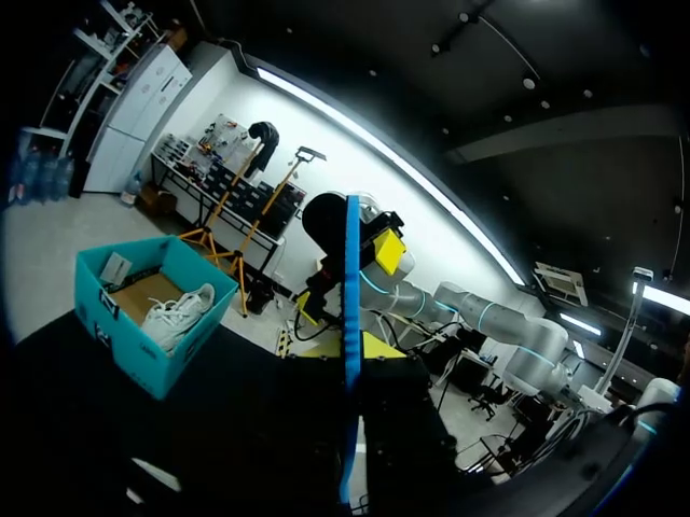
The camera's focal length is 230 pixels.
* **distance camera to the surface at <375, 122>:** 279 cm
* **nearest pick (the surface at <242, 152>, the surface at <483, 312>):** the surface at <483, 312>
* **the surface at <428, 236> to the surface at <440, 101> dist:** 209 cm
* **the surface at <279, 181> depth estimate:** 297 cm
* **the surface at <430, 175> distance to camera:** 288 cm
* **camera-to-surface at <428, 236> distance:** 351 cm
